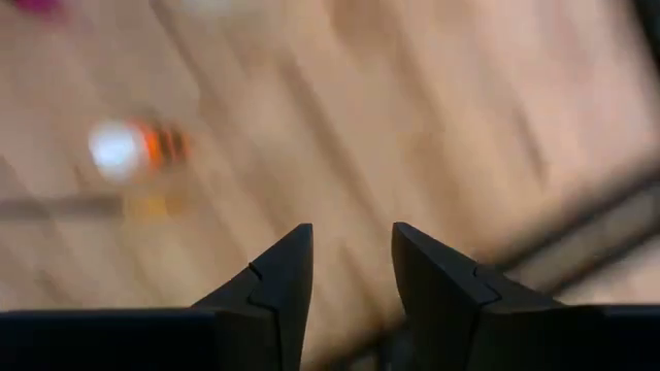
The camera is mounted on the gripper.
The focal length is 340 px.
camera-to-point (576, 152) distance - 33.7 centimetres
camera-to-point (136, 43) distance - 29.6 centimetres
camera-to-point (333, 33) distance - 30.9 centimetres
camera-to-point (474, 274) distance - 7.1 centimetres
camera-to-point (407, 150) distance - 32.4 centimetres
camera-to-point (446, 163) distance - 32.8 centimetres
